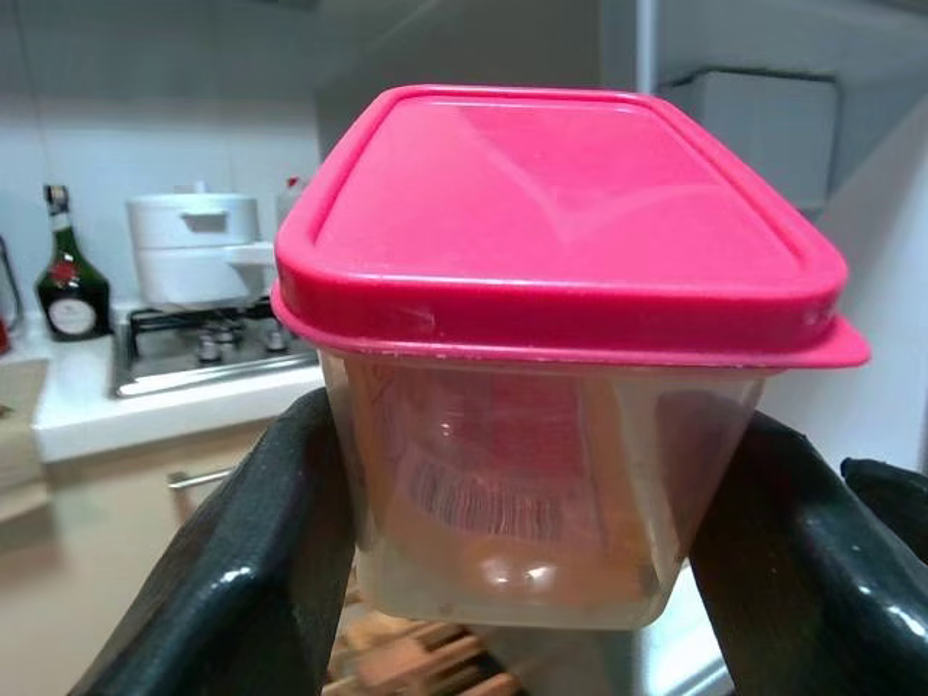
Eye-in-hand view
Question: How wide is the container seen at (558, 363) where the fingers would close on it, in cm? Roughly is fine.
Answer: Close to 7 centimeters.

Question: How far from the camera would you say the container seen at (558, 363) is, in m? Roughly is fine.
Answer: That's 0.06 meters.

